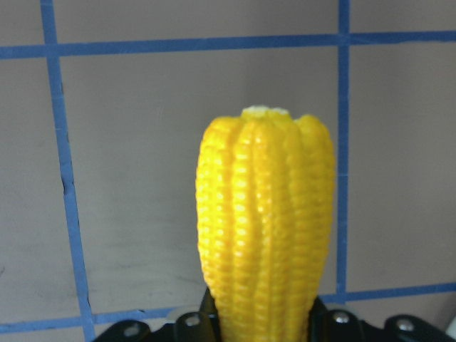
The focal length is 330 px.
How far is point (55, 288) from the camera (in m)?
0.296
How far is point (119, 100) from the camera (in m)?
0.273
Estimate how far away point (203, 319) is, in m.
0.111
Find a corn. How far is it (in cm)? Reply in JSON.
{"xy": [265, 171], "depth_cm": 11.0}
